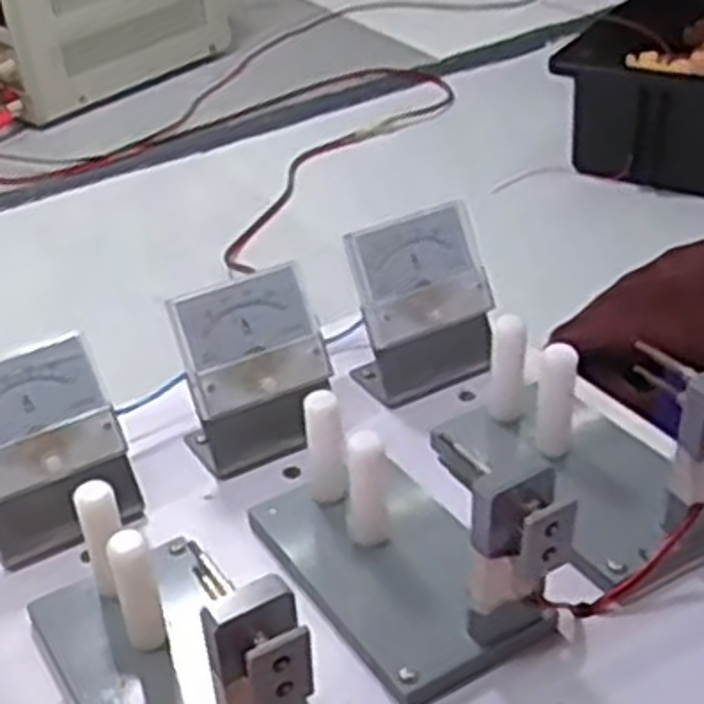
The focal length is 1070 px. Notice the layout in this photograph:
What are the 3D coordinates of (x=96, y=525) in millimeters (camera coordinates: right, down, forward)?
(-95, 64, 387)

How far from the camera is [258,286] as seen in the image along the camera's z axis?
48.5 cm

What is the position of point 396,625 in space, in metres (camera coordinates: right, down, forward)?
(0.016, 0.103, 0.394)

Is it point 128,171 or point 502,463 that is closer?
point 502,463

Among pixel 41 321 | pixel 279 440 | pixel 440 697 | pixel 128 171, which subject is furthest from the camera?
pixel 128 171

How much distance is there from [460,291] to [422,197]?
37.8cm

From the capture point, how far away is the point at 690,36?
40.20 inches

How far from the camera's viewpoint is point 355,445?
411 mm

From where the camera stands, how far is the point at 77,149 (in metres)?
0.985

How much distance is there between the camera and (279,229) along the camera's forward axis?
843 millimetres

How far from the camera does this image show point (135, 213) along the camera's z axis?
0.874 meters

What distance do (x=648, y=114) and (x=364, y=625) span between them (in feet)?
1.810

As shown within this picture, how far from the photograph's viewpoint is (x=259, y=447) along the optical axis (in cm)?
48.0

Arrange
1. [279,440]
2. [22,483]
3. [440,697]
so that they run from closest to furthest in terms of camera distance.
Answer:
[440,697] → [22,483] → [279,440]

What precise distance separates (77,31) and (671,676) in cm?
85.5

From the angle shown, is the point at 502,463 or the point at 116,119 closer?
the point at 502,463

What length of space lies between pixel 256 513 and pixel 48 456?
9.0 centimetres

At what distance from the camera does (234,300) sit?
48.1 centimetres

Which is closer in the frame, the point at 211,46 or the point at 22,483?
the point at 22,483

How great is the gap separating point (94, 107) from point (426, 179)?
0.364 meters

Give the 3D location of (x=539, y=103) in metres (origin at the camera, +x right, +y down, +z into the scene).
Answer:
(0.168, -0.221, 1.009)

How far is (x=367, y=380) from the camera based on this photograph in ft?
1.754

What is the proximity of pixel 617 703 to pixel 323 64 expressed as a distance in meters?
0.886
